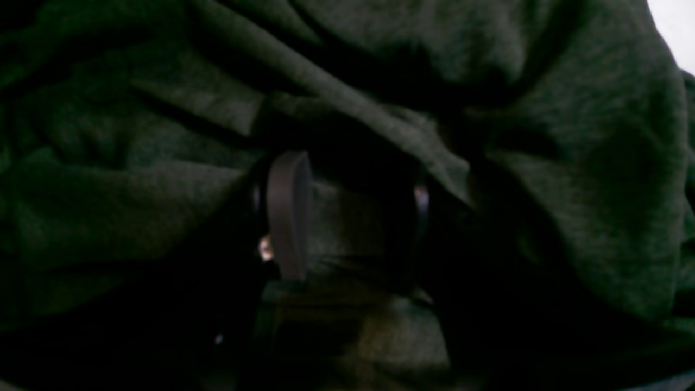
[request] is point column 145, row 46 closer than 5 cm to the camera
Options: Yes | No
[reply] No
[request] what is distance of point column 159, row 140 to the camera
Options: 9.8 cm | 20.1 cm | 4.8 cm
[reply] 9.8 cm
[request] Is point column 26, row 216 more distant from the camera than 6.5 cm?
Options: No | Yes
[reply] Yes
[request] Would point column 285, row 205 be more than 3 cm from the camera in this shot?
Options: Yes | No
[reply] Yes
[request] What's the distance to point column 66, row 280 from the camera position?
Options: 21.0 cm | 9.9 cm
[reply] 9.9 cm
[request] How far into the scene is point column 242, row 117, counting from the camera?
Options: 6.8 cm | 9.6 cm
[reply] 9.6 cm
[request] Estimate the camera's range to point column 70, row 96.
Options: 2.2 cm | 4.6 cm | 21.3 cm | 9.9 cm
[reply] 9.9 cm
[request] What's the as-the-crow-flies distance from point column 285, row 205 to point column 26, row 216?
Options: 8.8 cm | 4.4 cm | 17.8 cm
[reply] 8.8 cm
